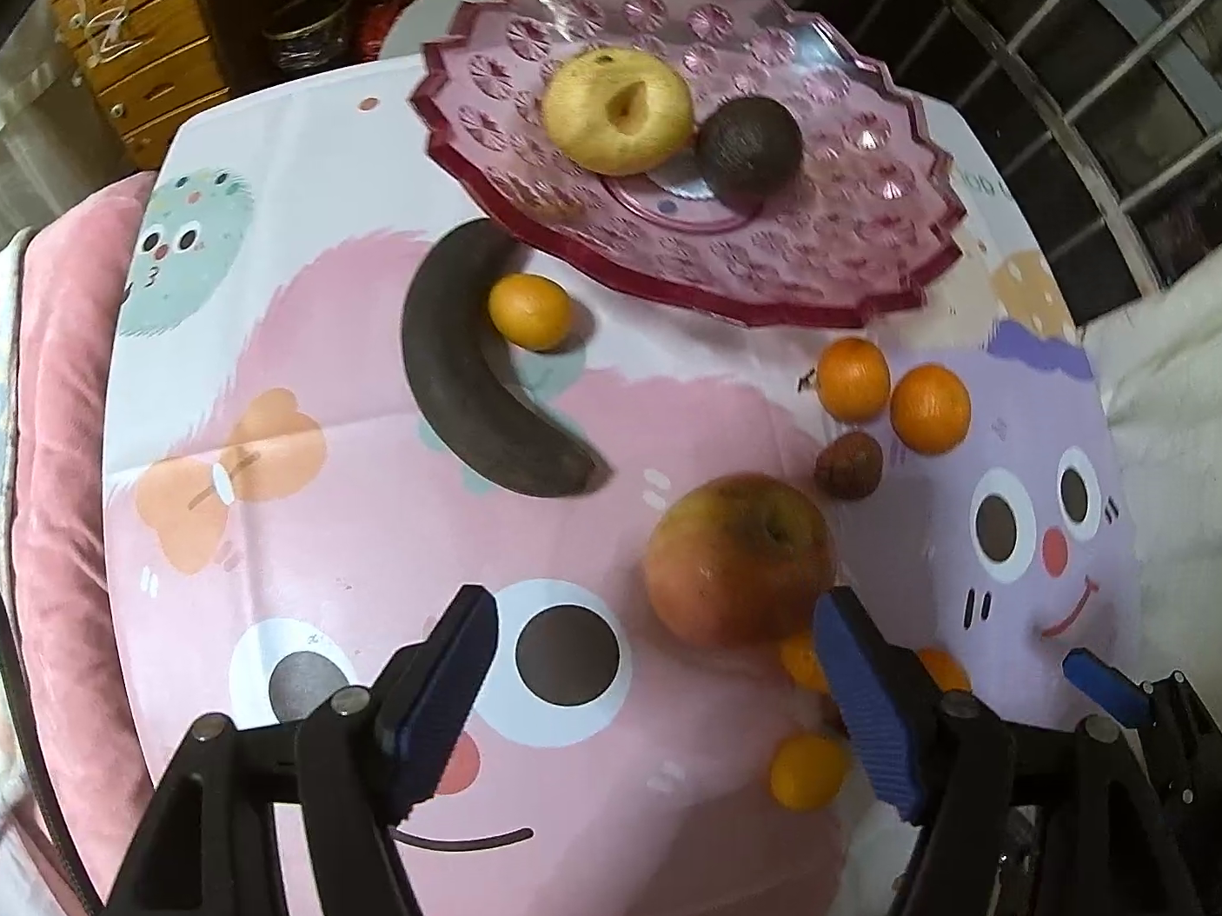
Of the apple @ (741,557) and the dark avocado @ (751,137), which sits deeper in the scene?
dark avocado
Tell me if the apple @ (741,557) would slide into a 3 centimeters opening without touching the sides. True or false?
False.
